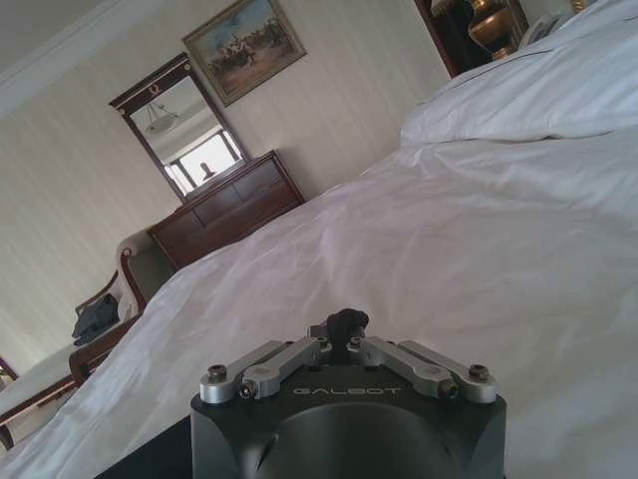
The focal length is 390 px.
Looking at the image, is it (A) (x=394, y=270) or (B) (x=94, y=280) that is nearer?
(A) (x=394, y=270)

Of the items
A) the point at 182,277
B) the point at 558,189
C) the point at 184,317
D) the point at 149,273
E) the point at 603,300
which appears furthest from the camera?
the point at 149,273

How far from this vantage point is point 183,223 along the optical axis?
2.967m

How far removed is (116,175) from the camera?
3325 millimetres

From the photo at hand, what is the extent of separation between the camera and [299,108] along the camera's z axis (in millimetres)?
3267

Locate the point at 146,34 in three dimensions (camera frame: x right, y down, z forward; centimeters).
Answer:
(-134.6, -166.3, 308.3)

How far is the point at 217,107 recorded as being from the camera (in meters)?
3.220

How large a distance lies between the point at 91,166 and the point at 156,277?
1.159 metres

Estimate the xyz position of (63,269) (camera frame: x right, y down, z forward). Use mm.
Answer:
(-2272, 243, 3498)

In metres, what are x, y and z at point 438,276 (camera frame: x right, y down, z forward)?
(0.136, 0.038, 0.432)

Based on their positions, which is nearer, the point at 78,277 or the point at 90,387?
the point at 90,387

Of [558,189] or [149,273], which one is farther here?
[149,273]

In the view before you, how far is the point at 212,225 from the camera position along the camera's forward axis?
298.2cm

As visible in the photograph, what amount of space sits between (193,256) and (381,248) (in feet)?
8.760

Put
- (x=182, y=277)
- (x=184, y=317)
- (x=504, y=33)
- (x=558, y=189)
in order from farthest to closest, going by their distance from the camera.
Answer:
(x=504, y=33)
(x=182, y=277)
(x=184, y=317)
(x=558, y=189)

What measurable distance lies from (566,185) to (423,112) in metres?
0.886

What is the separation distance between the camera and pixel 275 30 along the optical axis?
310.8 cm

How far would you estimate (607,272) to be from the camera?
0.299 meters

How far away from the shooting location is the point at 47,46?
300.9 centimetres

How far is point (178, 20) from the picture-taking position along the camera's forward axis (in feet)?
10.071

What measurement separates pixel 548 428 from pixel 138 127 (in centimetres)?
354.1

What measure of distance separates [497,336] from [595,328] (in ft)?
0.222

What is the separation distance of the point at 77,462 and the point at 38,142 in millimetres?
3597
